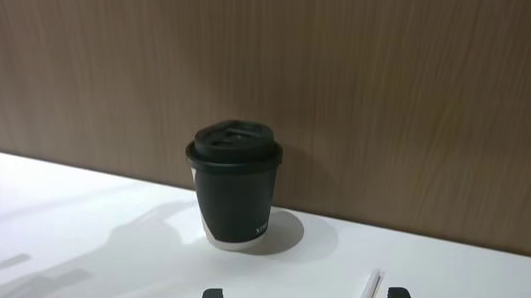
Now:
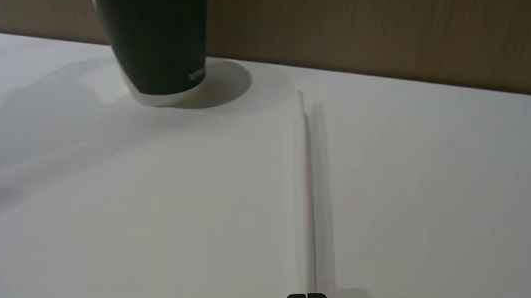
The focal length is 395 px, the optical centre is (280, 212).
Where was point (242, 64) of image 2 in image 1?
[296, 214]
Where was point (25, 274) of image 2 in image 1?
out of view
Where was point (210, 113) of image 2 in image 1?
[270, 260]
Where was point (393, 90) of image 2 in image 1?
[423, 248]
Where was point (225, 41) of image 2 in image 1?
[284, 195]
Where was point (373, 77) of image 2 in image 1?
[406, 234]
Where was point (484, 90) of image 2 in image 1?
[504, 252]
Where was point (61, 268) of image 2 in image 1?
out of view
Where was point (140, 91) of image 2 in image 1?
[216, 238]
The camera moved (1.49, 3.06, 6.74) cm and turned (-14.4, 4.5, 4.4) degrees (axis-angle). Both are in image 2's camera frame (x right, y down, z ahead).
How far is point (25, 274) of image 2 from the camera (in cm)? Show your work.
In image 1: out of view, so can't triangulate
Estimated depth ≈ 19.8 cm
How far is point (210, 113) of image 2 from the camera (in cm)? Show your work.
In image 1: (270, 260)
Lens distortion: small
Without the rotation = (270, 260) rotated by (14.4, -4.5, -4.4) degrees = (239, 162)
Parallax in y = 162 - 113 = 49 px
Pixels from centre = 162 - 212 = -50 px
Depth = (focal length × move down - pixels from centre × move ahead) / parallax = (395 × 3.06 - (-50) × 6.74) / 49 = (1208.7 - (-337)) / 49 = 1545.7 / 49 = 31.5 cm
